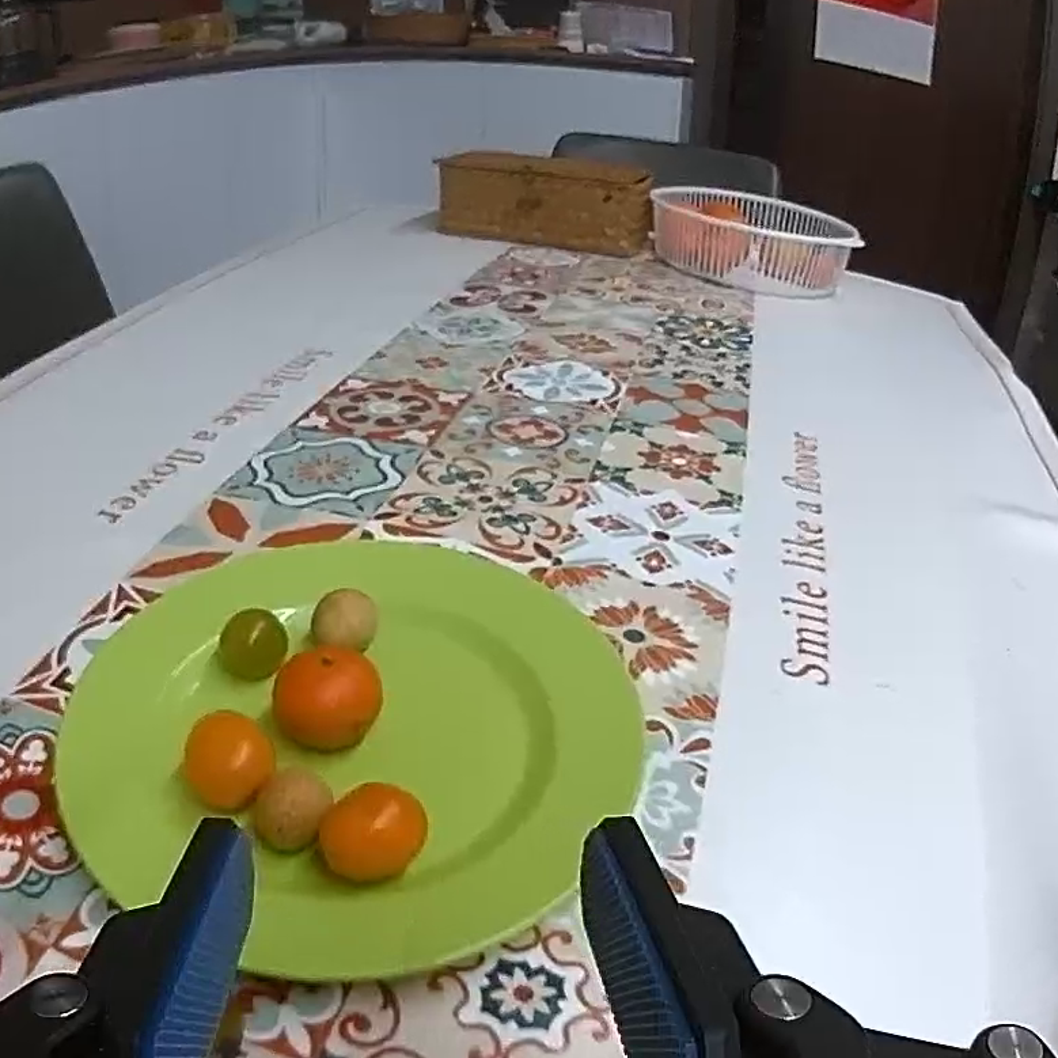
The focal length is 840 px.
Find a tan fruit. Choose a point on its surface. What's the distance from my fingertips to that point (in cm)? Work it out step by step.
Where the fingertips would meet: at (424, 842), depth ≈ 12.9 cm
Tan fruit: at (295, 800), depth ≈ 26.4 cm
Ahead = object depth - fingertip depth = 26.4 - 12.9 = 13.5 cm
Right of the fingertips ≈ -4.0 cm
Down from the fingertips ≈ 2.5 cm
Total distance = √(ahead² + right² + down²) = √(13.5² + (-4.0)² + 2.5²) = 14.3 cm
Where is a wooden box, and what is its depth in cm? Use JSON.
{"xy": [581, 205], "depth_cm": 89.3}
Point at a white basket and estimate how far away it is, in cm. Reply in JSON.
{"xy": [755, 242], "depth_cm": 77.9}
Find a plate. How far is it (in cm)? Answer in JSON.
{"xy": [514, 727], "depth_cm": 31.9}
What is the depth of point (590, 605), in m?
0.388
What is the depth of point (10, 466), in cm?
51.1
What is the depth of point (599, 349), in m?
0.651
